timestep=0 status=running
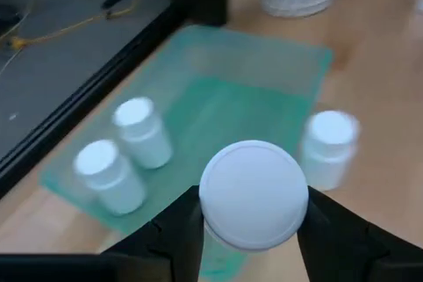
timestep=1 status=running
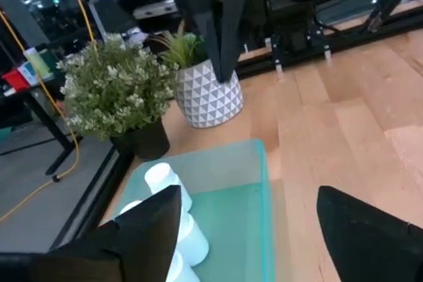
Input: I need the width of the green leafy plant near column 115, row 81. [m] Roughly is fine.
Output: 0.17 m.
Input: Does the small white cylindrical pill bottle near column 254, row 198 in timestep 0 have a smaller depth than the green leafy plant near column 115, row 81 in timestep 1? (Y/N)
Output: Y.
